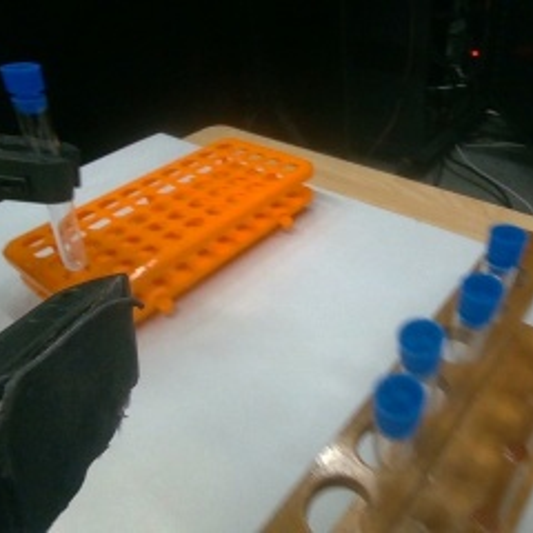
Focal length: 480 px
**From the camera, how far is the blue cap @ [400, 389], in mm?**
152

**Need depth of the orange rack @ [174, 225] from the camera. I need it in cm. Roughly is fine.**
38

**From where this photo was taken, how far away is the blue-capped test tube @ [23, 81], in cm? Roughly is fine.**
22

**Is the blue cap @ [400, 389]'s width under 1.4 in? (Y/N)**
Y

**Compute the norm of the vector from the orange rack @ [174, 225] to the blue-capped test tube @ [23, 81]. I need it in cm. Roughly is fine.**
17

